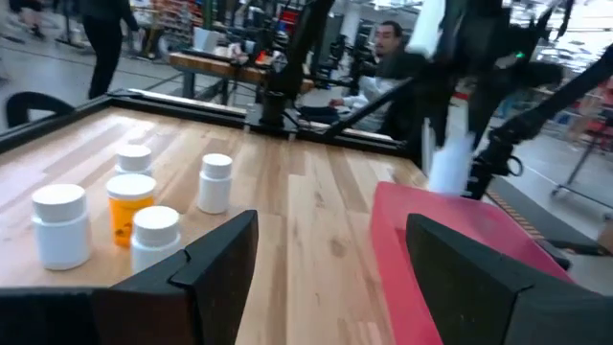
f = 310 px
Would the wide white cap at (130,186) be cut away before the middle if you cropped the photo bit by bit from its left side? Yes
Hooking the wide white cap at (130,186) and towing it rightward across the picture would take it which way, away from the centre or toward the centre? Toward the centre
